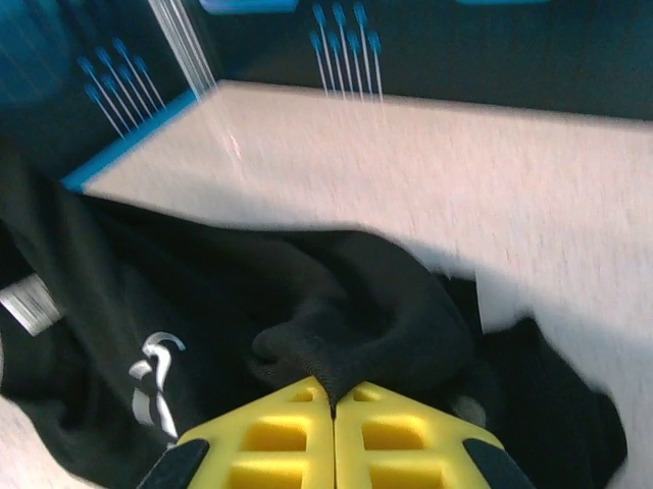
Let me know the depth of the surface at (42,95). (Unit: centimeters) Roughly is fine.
About 65 centimeters.
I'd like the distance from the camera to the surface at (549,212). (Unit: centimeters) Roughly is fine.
About 40 centimeters.
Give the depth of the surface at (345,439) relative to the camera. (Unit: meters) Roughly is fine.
About 0.06 meters.
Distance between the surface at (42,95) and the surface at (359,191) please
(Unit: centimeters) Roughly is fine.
About 56 centimeters.
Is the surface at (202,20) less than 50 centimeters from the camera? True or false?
False.
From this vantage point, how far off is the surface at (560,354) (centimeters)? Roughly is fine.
About 28 centimeters.
